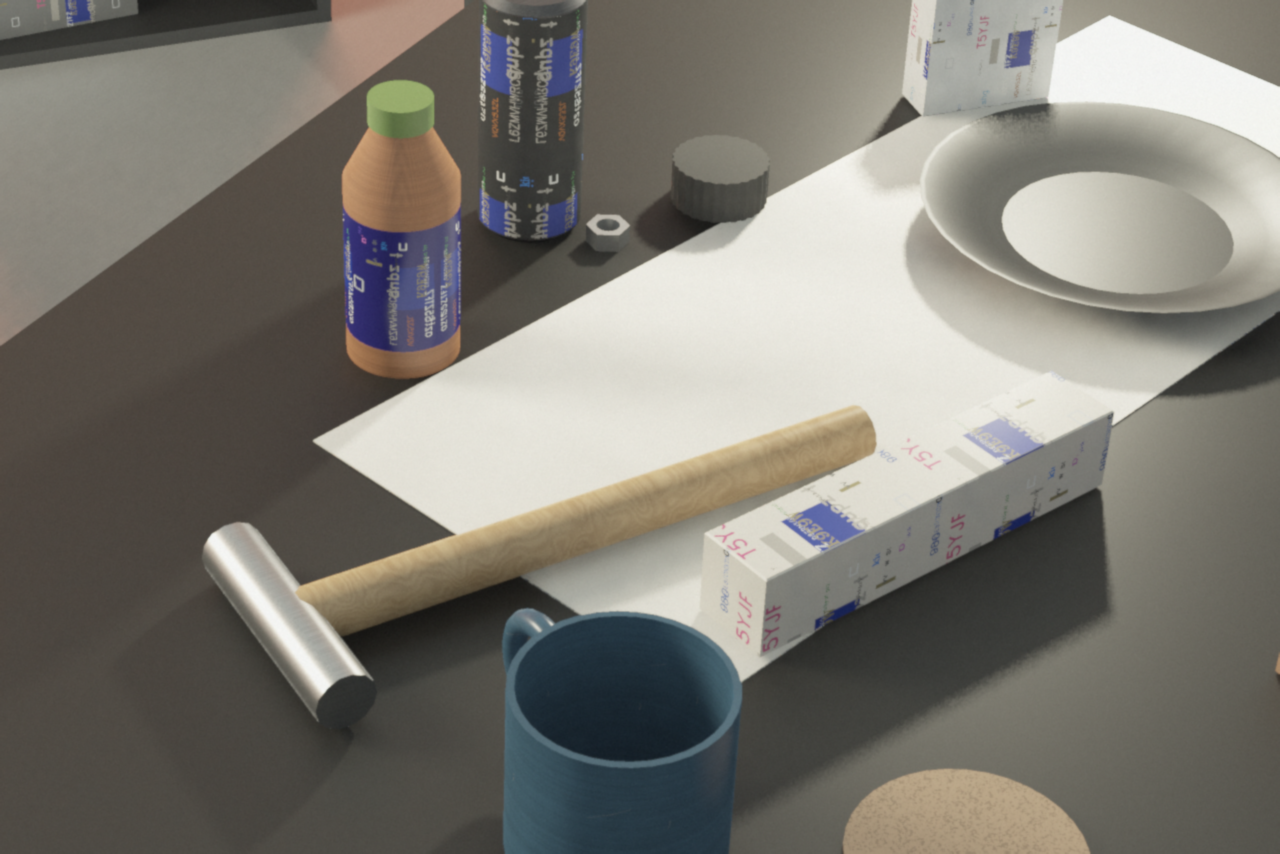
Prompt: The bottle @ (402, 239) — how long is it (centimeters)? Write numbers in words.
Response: Fourteen centimetres

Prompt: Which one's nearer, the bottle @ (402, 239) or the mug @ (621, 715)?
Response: The mug

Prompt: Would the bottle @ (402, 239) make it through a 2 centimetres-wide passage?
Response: No

